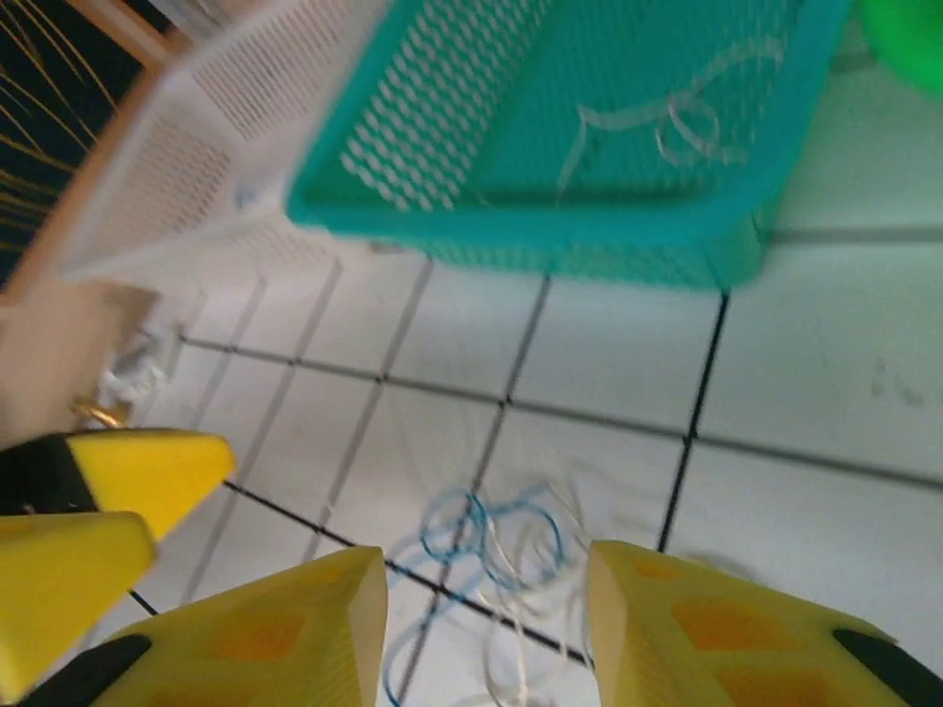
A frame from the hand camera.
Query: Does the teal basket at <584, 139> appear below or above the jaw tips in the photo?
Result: Above
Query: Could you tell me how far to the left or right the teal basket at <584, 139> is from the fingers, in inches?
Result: 3 in right
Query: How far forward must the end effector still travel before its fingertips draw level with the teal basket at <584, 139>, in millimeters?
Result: Around 312 mm
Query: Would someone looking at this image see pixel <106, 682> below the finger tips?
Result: Yes
